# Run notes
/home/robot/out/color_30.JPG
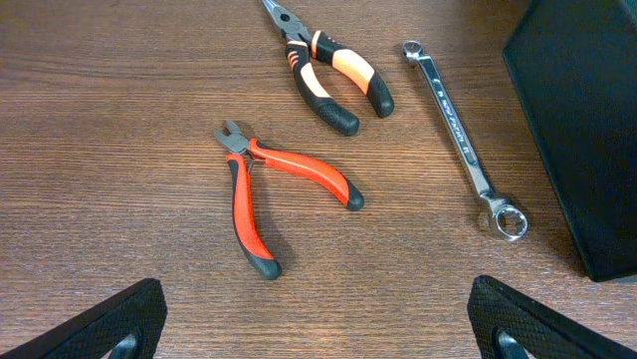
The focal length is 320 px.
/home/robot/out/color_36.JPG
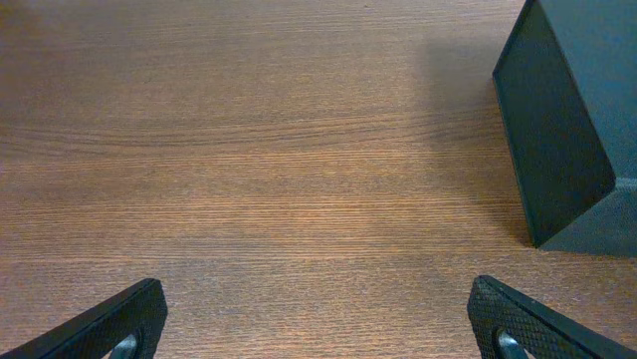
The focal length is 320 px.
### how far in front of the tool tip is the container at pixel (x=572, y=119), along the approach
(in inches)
4.5

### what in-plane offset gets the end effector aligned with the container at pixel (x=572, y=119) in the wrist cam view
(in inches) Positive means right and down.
5.9, -0.8

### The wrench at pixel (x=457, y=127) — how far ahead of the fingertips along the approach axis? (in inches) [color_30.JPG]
5.4

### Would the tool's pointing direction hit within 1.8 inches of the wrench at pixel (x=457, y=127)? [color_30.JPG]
no

